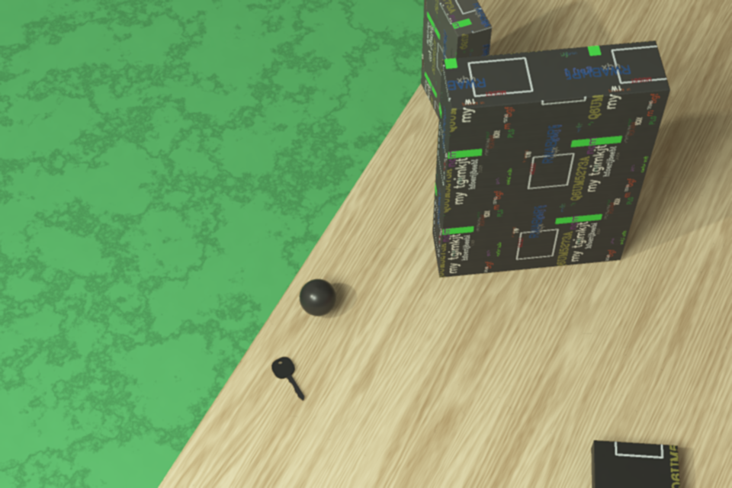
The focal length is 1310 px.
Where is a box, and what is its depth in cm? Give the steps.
Pixel: (543, 155)
Edge pixels: (436, 168), (652, 149)
Size in the image = sqrt((652 - 436)^2 + (168 - 149)^2) = 217 px
True size: about 20.8 cm
Depth = focal length * true size / size in the image = 1310 * 20.8 / 217 = 125.6 cm
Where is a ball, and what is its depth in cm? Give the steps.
Pixel: (318, 297)
Edge pixels: (317, 278), (317, 316)
Size in the image = 316 - 278 = 38 px
True size: about 3.9 cm
Depth = focal length * true size / size in the image = 1310 * 3.9 / 38 = 134.4 cm
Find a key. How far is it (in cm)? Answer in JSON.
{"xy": [287, 373], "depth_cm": 134.9}
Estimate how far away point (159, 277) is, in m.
2.21
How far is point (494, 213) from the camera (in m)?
1.31
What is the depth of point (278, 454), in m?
1.30
